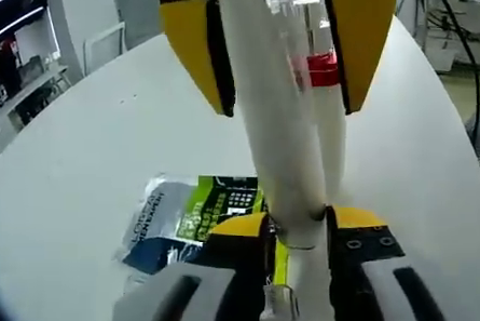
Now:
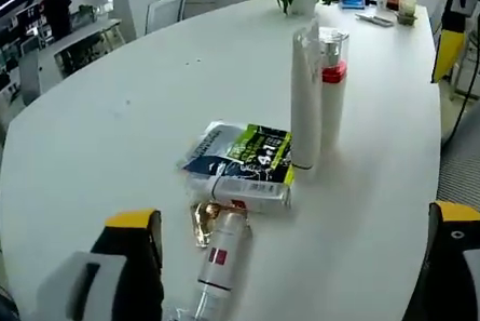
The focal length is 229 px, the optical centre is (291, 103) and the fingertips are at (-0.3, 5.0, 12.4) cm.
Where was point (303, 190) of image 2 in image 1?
[308, 280]
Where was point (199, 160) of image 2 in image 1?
[140, 246]
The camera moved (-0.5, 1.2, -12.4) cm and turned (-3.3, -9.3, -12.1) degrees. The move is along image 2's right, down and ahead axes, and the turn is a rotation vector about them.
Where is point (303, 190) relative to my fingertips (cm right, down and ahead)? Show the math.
In image 1: (308, 280)
Lens distortion: too large to triangulate
Estimated depth ≈ 25.9 cm
Right of the camera ≈ 1.5 cm
Down from the camera ≈ 10.4 cm
From the fingertips = (right, down, depth) - fingertips = (1.5, 10.4, 25.9) - (-0.3, 5.0, 12.4) = (1.8, 5.4, 13.5) cm
Between the fingers? no
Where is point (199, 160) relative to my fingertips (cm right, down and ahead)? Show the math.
In image 1: (140, 246)
Lens distortion: too large to triangulate
Estimated depth ≈ 29.4 cm
Right of the camera ≈ -12.8 cm
Down from the camera ≈ 7.9 cm
From the fingertips = (right, down, depth) - fingertips = (-12.8, 7.9, 29.4) - (-0.3, 5.0, 12.4) = (-12.5, 2.9, 17.0) cm
Between the fingers? no
